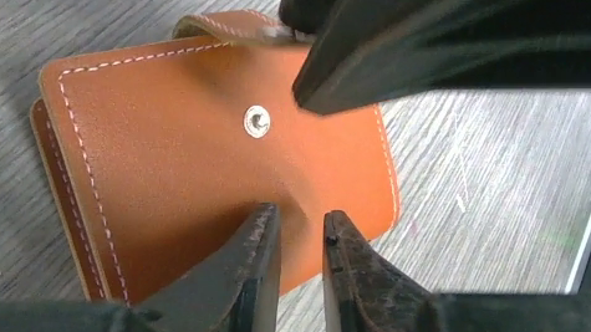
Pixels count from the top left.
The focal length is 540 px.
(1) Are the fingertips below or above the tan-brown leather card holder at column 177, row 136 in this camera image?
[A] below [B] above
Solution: A
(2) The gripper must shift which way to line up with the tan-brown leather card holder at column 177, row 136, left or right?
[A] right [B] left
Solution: B
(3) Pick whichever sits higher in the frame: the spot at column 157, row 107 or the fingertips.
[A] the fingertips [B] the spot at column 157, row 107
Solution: B
